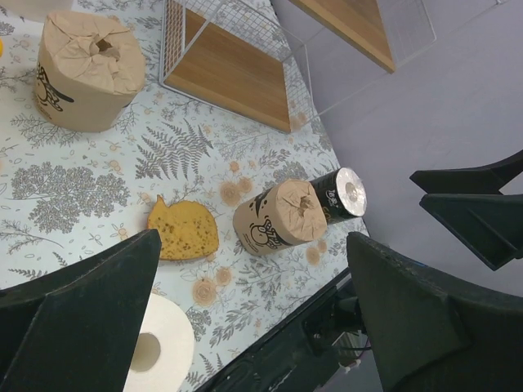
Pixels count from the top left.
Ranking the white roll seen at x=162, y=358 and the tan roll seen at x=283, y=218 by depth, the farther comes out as the tan roll.
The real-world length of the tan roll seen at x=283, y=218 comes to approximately 141 millimetres.
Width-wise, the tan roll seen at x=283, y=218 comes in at 92 millimetres.
